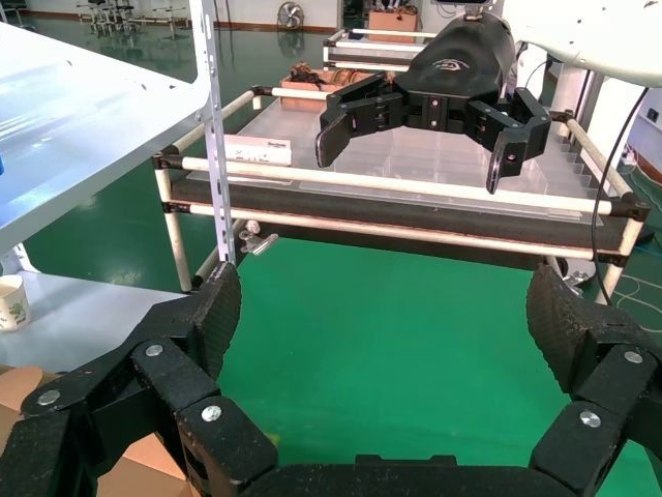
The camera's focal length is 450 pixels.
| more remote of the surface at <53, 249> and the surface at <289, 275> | the surface at <53, 249> |
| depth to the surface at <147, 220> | 2378mm |
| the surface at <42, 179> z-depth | 435mm |
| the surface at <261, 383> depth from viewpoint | 574mm |
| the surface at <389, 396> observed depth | 560mm |
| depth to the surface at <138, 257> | 2114mm |
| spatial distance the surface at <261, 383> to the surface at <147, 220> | 2019mm |
